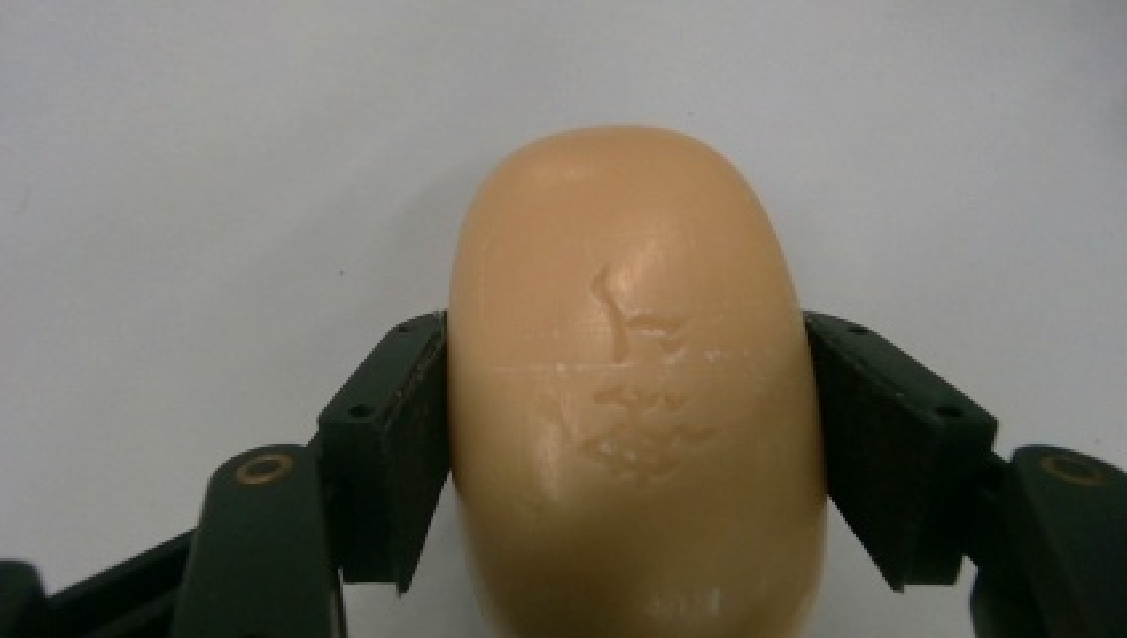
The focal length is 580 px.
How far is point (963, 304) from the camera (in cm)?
13.0
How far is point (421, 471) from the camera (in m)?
0.08
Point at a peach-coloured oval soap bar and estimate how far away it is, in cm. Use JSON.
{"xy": [639, 479], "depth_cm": 7.4}
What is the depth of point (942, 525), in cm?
6.9
